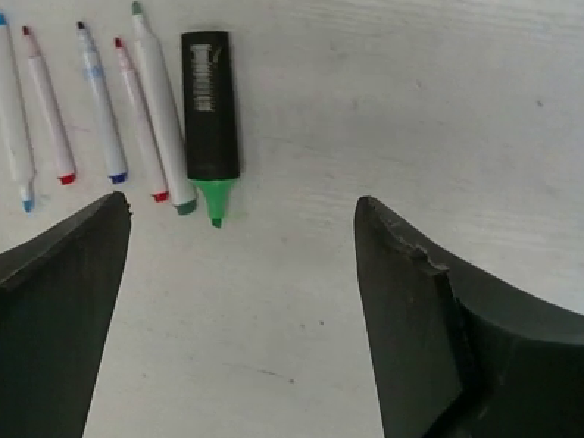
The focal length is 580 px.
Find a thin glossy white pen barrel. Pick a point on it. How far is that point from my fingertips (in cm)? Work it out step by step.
Where the fingertips would meet: pixel (239, 211), depth ≈ 14.9 cm
Thin glossy white pen barrel: pixel (150, 60), depth ≈ 29.3 cm
Forward = object depth - fingertip depth = 29.3 - 14.9 = 14.4 cm
Right of the fingertips ≈ -5.1 cm
Down from the fingertips ≈ -6.0 cm
Straight-line distance = √(forward² + right² + down²) = √(14.4² + (-5.1)² + (-6.0)²) = 16.4 cm
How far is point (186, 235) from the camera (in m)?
0.32
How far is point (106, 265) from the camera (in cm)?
13.4
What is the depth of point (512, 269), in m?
0.28
